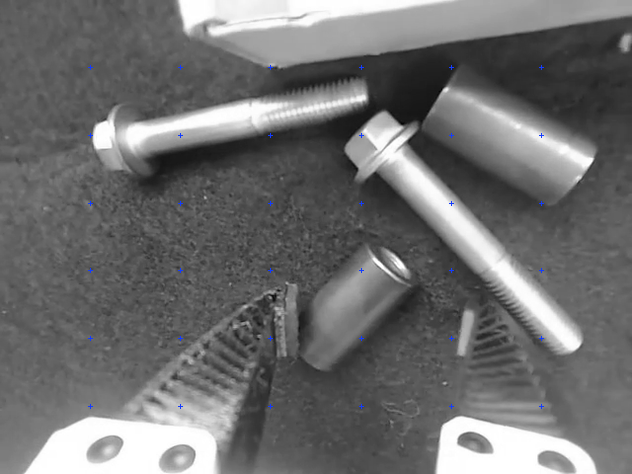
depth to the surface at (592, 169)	110 millimeters
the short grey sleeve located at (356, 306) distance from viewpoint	120 millimeters
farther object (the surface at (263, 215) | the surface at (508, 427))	The surface at (263, 215)
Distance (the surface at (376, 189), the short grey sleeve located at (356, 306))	34 millimeters
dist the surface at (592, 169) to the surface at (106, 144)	128 millimeters
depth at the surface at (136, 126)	130 millimeters
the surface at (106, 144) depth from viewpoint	128 millimeters
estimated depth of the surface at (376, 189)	130 millimeters
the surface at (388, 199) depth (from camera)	129 millimeters
